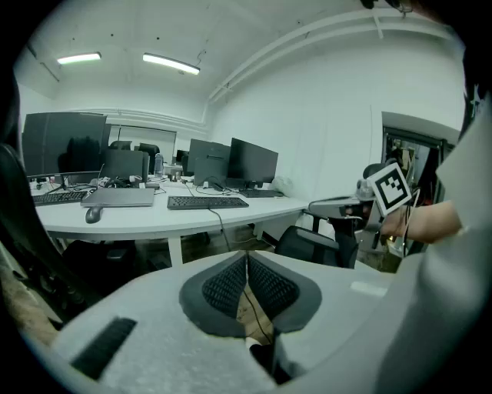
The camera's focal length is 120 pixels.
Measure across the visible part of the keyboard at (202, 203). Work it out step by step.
Actual span ≈ 43.7 cm
Endpoints: (167, 203), (247, 203)
Span in the image = 247 − 167 = 80 px
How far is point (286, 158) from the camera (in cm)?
145.3
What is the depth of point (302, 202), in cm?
112.1
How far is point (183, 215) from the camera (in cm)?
44.2
